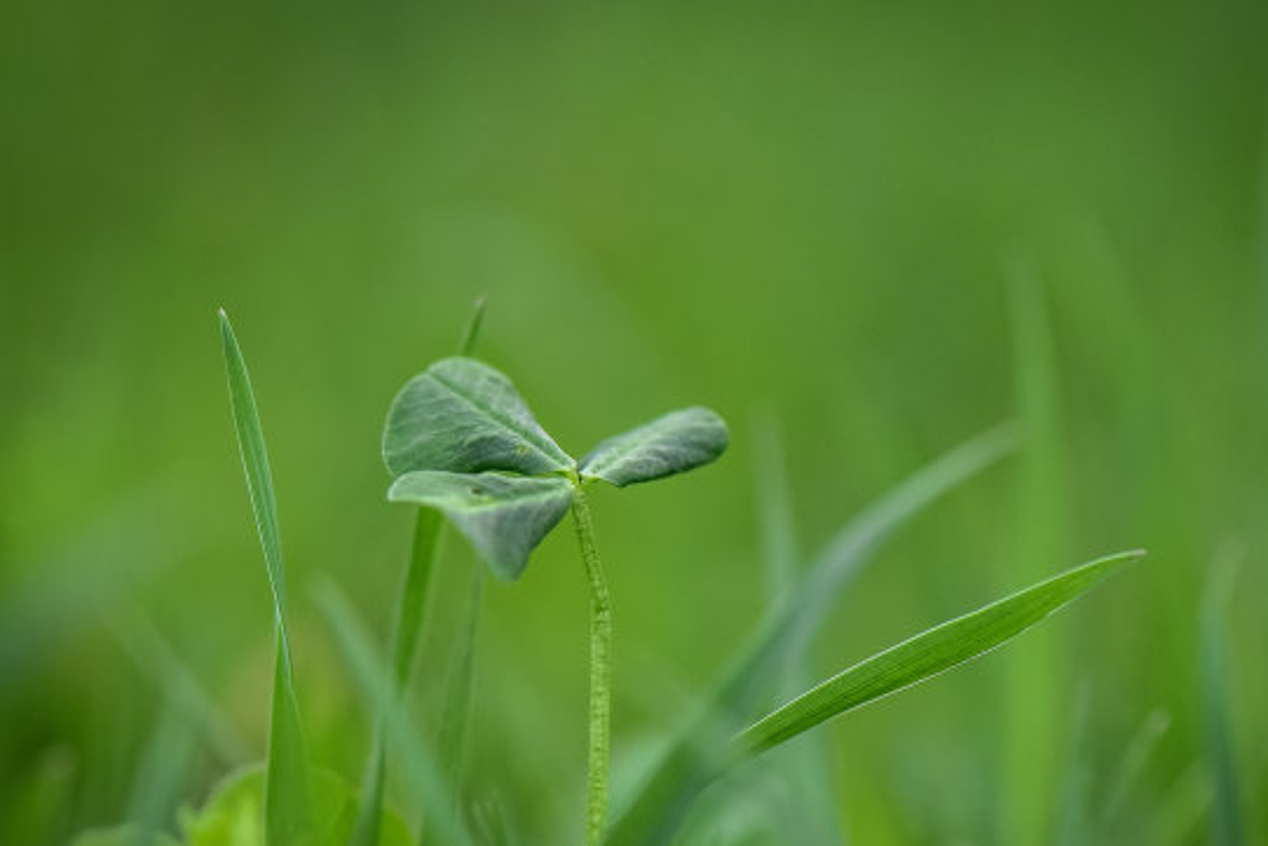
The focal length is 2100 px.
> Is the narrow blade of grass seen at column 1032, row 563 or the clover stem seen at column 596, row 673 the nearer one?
clover stem
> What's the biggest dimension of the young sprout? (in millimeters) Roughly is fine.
50
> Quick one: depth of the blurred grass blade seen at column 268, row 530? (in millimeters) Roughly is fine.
212
